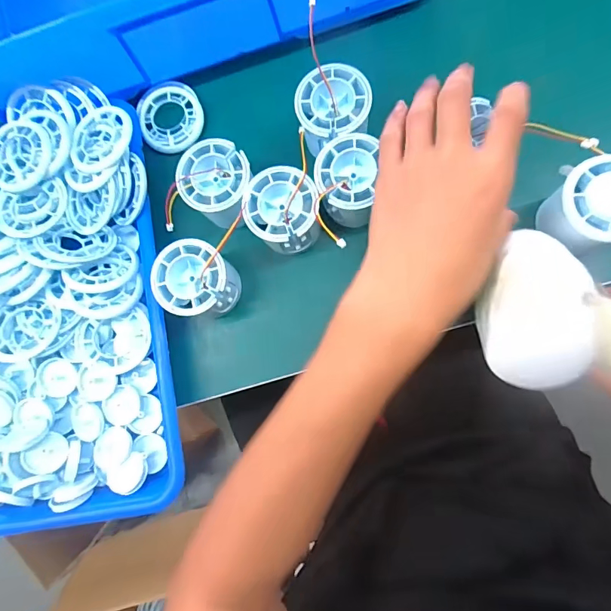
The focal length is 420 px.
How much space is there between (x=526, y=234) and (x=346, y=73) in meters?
0.170

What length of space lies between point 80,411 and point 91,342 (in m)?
0.056

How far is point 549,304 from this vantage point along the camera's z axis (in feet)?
0.778

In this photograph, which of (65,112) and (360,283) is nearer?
(360,283)

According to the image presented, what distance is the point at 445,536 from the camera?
0.386 m

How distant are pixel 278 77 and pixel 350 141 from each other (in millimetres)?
135

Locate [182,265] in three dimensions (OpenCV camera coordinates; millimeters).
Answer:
(-91, -30, 310)

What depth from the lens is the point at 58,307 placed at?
0.328 meters

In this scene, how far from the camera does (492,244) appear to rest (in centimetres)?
24.4

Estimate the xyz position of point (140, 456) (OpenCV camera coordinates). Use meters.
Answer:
(-0.129, 0.119, 0.330)

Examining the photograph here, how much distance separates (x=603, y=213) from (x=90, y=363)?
381mm

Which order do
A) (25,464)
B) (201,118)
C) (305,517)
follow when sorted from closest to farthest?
(305,517) < (25,464) < (201,118)

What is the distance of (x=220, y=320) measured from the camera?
35.1 cm

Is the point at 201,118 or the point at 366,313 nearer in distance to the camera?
the point at 366,313

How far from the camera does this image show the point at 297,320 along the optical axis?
36.6 centimetres

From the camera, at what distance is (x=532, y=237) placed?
0.283 metres

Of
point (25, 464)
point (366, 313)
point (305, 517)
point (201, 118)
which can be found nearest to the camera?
point (366, 313)

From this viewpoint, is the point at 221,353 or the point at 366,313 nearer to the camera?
the point at 366,313

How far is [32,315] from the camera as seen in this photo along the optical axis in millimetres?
333

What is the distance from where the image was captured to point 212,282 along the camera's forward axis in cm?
30.1

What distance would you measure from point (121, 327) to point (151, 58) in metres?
0.223

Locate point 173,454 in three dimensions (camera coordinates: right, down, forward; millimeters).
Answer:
(-98, 111, 314)

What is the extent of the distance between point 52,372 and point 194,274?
0.142 metres
